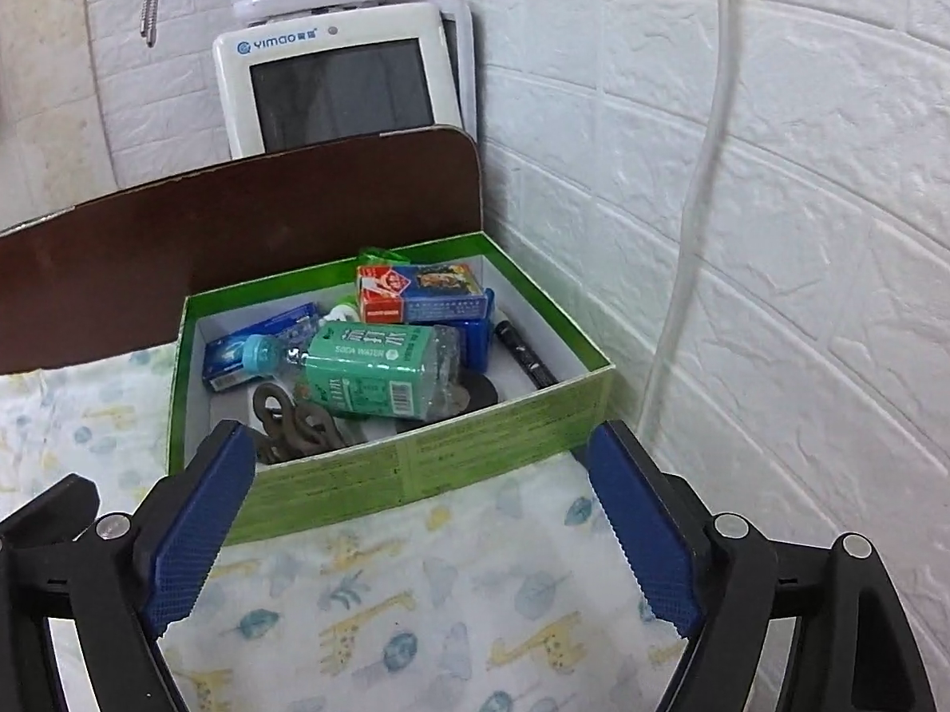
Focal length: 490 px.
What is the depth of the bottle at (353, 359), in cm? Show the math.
Actual span ≈ 6.4 cm
Edges: (351, 414), (355, 321)
Span in pixels = √((355 - 351)² + (414 - 321)²) = 93 px
Depth = focal length × actual span / span in pixels = 490 × 6.4 / 93 = 33.7 cm
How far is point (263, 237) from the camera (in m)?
0.408
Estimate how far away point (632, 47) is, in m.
0.255
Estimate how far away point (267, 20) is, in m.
0.413
